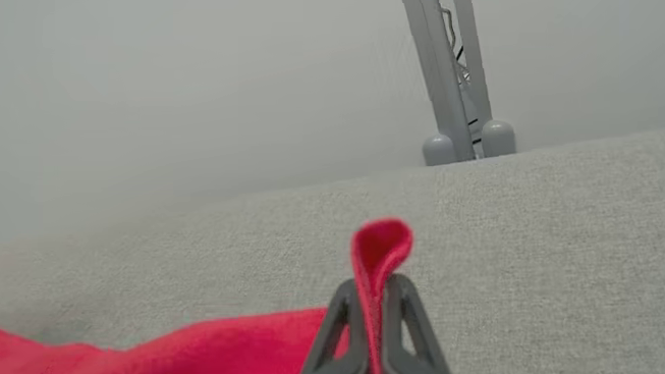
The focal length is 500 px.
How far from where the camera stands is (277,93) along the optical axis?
660 millimetres

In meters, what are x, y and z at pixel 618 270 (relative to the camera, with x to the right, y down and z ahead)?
(0.127, 0.037, 0.211)

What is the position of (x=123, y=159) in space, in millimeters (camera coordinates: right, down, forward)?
(-318, -39, 796)

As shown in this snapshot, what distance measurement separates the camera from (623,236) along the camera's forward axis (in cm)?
22.8

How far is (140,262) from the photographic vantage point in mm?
377

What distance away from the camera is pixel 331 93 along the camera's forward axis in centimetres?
64.1

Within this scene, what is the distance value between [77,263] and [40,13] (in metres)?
0.423

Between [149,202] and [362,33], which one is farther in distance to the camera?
[149,202]

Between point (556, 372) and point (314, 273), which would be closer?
point (556, 372)

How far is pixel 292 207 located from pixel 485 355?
199mm

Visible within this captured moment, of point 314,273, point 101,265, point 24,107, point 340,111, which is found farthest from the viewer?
point 24,107

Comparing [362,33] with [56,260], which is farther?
[362,33]

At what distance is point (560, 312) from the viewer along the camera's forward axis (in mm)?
202

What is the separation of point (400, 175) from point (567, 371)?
0.202 meters

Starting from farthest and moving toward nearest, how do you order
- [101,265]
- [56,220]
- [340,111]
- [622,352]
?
[56,220] → [340,111] → [101,265] → [622,352]

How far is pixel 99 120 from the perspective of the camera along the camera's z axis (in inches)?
30.13

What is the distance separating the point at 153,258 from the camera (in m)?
0.375

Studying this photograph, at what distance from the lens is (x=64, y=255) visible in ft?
1.470

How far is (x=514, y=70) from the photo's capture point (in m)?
0.571

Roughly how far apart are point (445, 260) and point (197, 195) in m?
0.604

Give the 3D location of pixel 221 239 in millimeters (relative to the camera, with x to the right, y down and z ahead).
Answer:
(-79, 38, 360)

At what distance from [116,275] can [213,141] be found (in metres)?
0.384

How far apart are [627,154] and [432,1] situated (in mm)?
327
